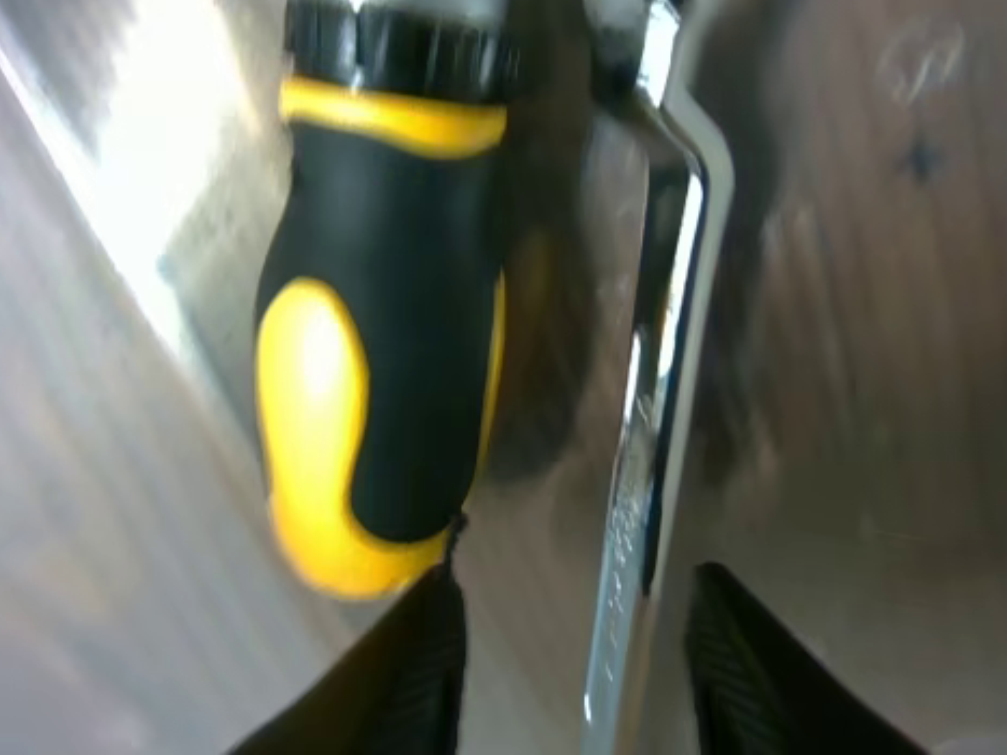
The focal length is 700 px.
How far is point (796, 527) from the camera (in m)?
0.115
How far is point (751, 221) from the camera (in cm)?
9.6
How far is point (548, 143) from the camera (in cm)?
9.5
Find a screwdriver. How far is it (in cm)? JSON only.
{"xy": [380, 279], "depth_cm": 7.6}
